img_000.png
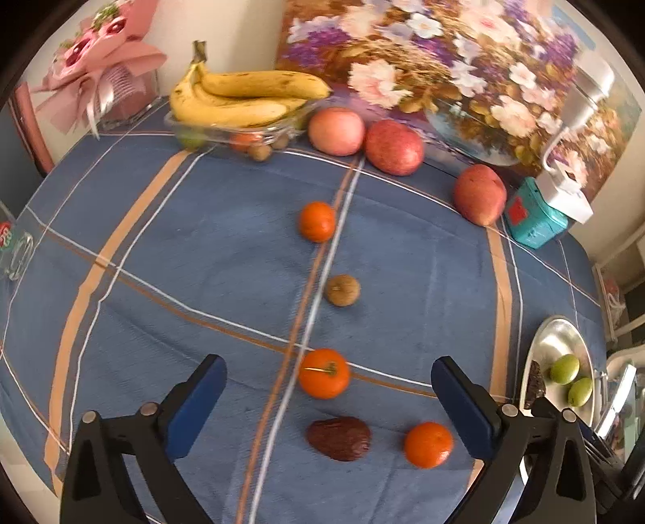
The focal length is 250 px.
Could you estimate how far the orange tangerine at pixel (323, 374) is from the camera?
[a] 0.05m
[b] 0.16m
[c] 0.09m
[b] 0.16m
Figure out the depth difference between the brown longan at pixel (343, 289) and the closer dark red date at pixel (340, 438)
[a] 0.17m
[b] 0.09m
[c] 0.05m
[c] 0.05m
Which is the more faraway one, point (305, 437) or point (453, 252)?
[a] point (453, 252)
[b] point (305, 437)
[a] point (453, 252)
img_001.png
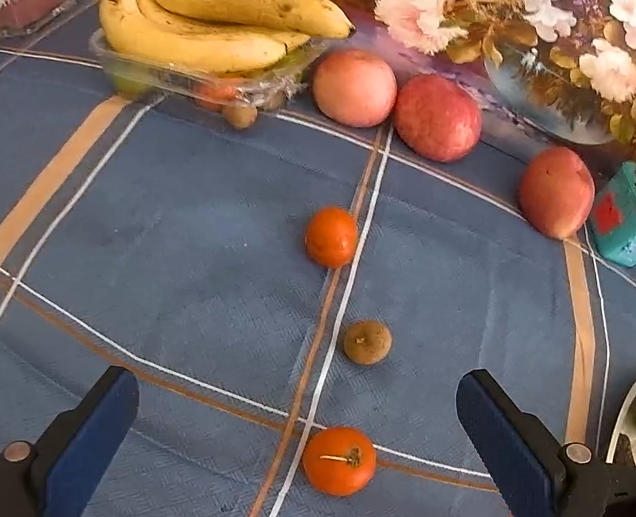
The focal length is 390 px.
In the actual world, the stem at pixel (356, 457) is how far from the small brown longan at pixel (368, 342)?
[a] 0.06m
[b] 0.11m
[a] 0.06m
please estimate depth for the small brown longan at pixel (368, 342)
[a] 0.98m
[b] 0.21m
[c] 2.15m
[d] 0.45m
[b] 0.21m
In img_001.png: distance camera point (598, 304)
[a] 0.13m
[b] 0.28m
[b] 0.28m
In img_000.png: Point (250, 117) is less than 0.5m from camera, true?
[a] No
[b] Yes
[b] Yes
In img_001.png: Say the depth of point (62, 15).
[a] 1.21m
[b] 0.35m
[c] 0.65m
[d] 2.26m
[b] 0.35m
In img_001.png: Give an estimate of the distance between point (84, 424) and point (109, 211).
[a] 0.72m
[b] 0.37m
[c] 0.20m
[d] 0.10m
[c] 0.20m
